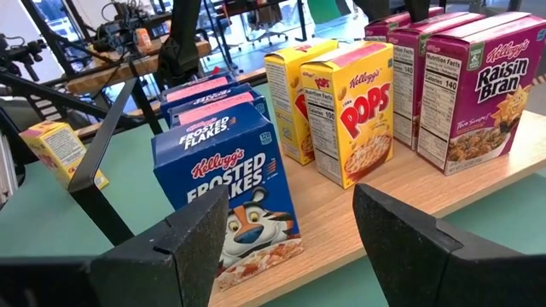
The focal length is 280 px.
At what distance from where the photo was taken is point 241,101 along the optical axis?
0.194 metres

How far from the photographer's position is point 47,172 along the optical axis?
56.7 cm

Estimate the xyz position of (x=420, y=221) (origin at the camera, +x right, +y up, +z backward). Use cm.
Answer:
(3.9, -1.8, -7.2)

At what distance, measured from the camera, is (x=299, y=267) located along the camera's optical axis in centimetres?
20.9

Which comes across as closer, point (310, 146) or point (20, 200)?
point (310, 146)

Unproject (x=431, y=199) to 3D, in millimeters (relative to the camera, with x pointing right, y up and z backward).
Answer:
(139, -39, -237)

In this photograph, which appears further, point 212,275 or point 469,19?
point 469,19

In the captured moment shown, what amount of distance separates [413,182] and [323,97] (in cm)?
12.0

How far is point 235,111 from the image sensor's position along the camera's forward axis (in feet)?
0.595

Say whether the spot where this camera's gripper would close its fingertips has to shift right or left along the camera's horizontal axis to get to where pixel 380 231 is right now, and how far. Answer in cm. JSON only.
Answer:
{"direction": "right", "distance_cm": 2.3}

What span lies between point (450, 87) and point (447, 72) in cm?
1.2

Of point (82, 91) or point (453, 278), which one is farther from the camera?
point (82, 91)

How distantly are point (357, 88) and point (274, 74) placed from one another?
87mm

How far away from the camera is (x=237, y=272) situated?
204 millimetres

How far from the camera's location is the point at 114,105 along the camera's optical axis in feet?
0.680

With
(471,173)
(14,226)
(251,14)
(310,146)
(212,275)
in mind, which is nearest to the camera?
(212,275)

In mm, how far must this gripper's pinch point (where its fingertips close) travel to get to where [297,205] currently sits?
161

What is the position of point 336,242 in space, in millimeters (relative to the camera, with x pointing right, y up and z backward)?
(52, -71, -221)

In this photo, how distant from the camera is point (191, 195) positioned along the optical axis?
16.0 centimetres

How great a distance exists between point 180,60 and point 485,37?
51.7 centimetres

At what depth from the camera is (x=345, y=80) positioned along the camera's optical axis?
0.701ft

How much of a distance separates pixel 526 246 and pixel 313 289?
17.9 cm

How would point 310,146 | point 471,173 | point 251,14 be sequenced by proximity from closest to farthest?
point 471,173 → point 310,146 → point 251,14

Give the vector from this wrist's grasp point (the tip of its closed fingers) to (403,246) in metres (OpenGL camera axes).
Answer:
(0.025, -0.006, 0.036)

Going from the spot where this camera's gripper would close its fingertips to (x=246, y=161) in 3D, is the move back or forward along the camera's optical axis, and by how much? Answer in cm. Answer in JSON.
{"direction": "forward", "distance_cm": 5.7}

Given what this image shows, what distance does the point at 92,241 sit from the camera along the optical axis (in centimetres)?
35.6

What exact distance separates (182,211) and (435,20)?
29.0 centimetres
